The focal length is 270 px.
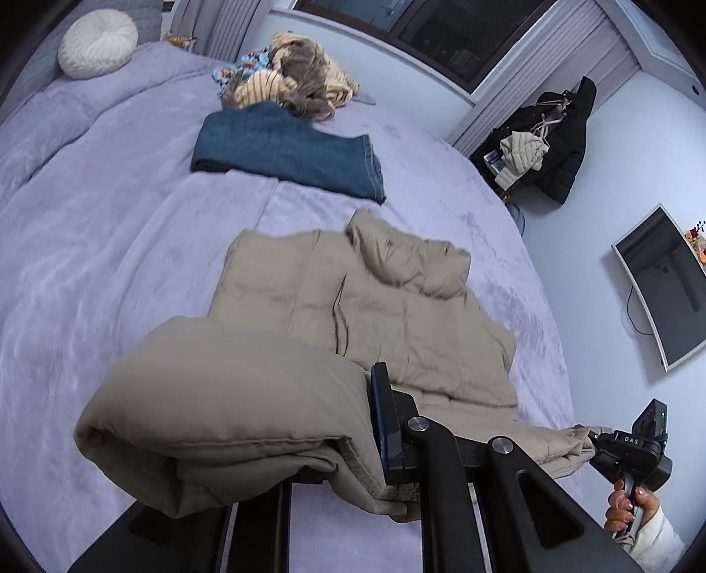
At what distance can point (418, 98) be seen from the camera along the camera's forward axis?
1403 mm

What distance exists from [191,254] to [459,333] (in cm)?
41.7

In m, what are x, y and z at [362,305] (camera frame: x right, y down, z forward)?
(0.009, 0.008, 0.372)

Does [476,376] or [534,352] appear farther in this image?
[534,352]

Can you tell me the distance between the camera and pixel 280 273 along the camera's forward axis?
1.128 feet

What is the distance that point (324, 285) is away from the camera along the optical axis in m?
0.363

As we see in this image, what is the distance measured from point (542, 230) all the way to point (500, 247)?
111.9 centimetres

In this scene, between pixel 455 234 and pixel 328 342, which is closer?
pixel 328 342

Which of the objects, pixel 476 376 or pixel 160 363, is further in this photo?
pixel 476 376

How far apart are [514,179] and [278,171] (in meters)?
1.580

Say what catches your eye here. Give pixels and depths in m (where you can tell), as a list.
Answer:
- beige puffer jacket (397,318): 0.383 m
- screen (662,282)
- round white cushion (97,44)
- black coat (556,146): 1.152 m
- lavender bed (88,246)

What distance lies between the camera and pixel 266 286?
1.069ft

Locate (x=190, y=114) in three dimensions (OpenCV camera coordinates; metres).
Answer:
(-0.380, -0.427, 0.433)

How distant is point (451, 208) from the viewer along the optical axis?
2.622 feet

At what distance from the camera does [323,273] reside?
0.372 metres

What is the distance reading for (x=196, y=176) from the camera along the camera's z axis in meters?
0.382

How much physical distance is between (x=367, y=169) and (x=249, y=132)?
290 millimetres

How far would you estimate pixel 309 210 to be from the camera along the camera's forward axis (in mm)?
478
